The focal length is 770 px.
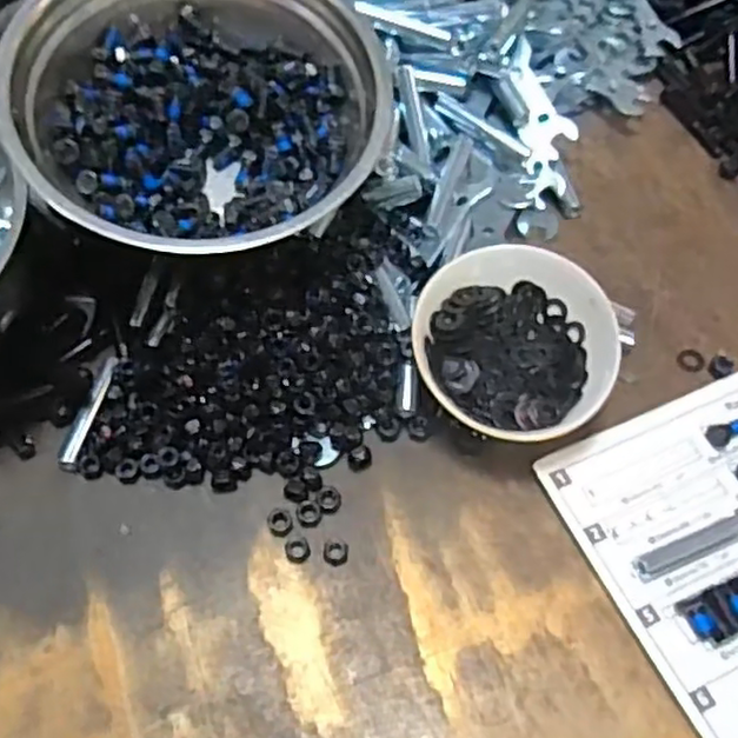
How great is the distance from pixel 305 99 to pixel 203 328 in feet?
0.61

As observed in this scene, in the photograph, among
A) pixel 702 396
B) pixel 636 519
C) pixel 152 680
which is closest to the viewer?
pixel 152 680

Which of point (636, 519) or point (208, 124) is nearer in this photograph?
point (636, 519)

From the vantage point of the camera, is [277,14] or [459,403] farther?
[277,14]

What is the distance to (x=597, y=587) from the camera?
488mm

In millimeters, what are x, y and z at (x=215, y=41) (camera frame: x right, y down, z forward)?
(-117, -243, 603)

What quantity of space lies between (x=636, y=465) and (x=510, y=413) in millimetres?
105

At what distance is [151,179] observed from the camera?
0.55 meters

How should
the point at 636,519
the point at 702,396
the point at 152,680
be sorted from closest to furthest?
1. the point at 152,680
2. the point at 636,519
3. the point at 702,396

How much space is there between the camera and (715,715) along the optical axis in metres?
0.45

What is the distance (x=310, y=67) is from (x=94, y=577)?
0.39m

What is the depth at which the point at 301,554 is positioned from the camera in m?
0.50

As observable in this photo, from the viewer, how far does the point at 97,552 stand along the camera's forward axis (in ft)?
1.63

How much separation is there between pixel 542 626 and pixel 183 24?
0.50m

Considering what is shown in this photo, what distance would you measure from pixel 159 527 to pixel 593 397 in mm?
301

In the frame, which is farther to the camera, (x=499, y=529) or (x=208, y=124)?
(x=208, y=124)

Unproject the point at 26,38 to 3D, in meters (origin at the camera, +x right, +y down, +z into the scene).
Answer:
(-0.216, -0.205, 0.500)

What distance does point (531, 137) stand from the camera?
67.3 centimetres

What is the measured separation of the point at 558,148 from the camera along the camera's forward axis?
2.290 ft

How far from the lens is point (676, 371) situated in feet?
1.92

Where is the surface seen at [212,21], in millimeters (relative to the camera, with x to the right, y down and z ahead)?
(-119, -257, 603)

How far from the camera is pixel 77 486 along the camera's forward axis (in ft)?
1.71

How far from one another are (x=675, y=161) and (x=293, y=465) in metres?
0.44
